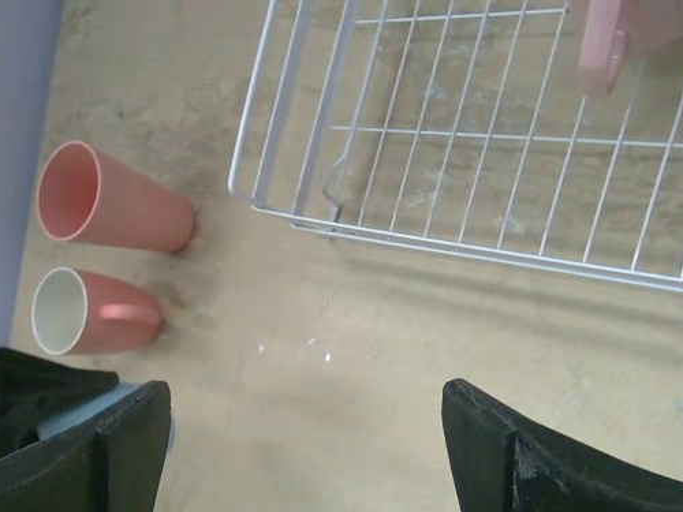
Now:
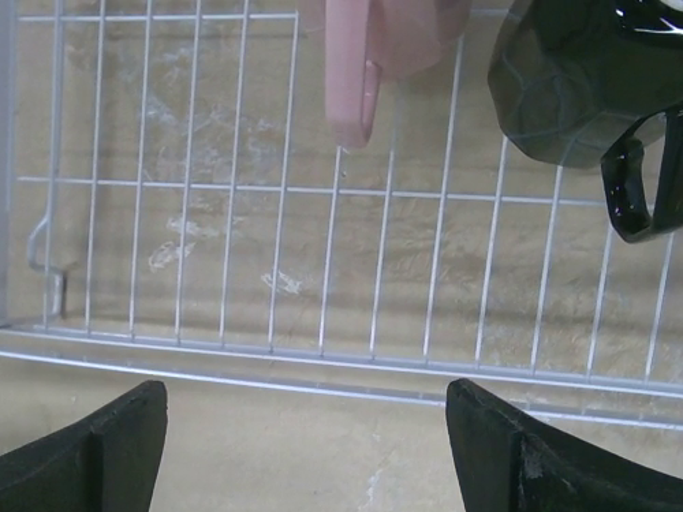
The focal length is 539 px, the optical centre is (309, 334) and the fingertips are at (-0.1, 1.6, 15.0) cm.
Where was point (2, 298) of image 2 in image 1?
[301, 207]
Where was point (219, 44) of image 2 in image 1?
[493, 42]
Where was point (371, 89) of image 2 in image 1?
[618, 53]
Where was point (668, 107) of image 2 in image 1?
out of view
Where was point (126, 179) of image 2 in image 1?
[408, 130]
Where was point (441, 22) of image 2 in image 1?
out of view
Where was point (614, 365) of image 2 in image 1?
out of view
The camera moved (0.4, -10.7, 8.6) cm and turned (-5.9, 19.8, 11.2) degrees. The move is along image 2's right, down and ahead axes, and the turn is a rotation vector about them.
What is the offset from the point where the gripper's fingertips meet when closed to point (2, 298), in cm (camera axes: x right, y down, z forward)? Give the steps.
In image 1: (301, 207)
Lens distortion: small
With the camera's turn undone = (301, 207) rotated by (5.9, -19.8, -11.2) degrees = (69, 158)
Shift in y = 158 - 298 = -140 px
Pixels from centre = 158 - 334 = -176 px
Depth = (focal length × move down - pixels from centre × move ahead) / shift = (539 × (-10.7) - (-176) × 8.6) / (-140) = (-5767.3 - (-1513.6)) / (-140) = -4253.7 / (-140) = 30.4 cm
Right of the camera ≈ -17.6 cm
Down from the camera ≈ -2.1 cm
Offset = (right, down, depth) - fingertips = (-17.6, -2.1, 30.4) - (-0.1, 1.6, 15.0) = (-17.5, -3.7, 15.4) cm
Between the fingers? no
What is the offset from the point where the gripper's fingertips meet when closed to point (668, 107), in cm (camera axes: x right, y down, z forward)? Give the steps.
In image 1: out of view, so can't triangulate
Depth ≈ 16.5 cm
Right of the camera ≈ 11.2 cm
Down from the camera ≈ -7.1 cm
Offset = (right, down, depth) - fingertips = (11.2, -7.1, 16.5) - (-0.1, 1.6, 15.0) = (11.3, -8.7, 1.5) cm
Between the fingers? no
